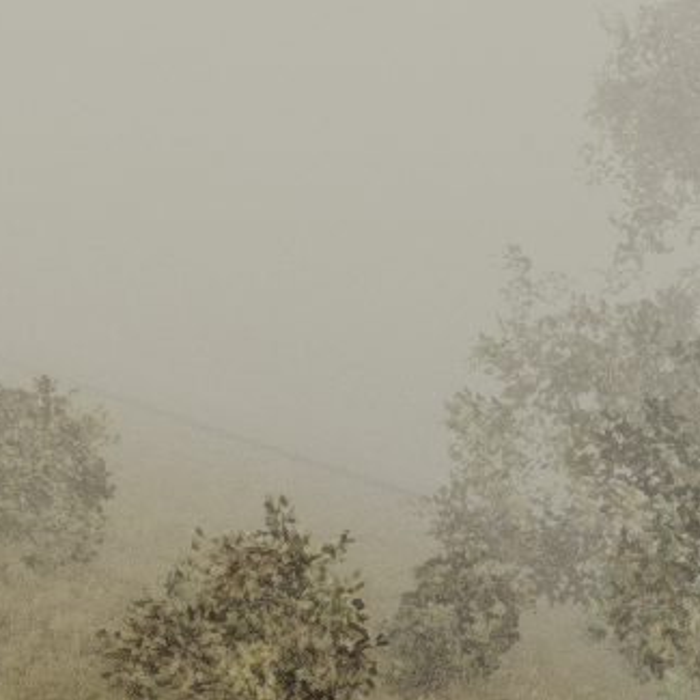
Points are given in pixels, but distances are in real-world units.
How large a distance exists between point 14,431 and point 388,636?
7.70 m

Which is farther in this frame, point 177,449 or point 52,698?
point 177,449

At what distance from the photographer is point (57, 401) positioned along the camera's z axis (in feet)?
42.5

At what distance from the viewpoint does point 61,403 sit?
41.1ft

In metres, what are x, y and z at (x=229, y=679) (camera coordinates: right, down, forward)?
(-1.16, 3.32, 7.07)

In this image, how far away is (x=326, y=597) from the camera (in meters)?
7.75

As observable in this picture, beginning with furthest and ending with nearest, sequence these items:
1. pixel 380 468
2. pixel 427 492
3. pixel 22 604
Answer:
pixel 380 468 → pixel 427 492 → pixel 22 604

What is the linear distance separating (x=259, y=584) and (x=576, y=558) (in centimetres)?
1079

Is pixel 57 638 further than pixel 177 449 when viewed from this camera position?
No

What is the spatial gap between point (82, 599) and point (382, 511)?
21.9 m

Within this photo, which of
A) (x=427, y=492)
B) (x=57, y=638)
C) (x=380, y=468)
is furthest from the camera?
(x=380, y=468)

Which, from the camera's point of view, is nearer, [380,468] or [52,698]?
[52,698]

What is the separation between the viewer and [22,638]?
10.1 metres

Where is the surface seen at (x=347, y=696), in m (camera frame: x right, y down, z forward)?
(0.03, 4.15, 8.22)

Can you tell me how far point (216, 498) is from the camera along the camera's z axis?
73.2 ft

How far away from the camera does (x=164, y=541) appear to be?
1616cm

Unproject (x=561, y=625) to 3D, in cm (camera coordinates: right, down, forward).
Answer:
(656, 849, 2037)

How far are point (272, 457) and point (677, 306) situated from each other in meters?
24.8

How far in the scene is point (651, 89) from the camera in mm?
13546

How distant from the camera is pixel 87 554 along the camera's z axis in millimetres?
12955

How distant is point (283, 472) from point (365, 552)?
12.3 m
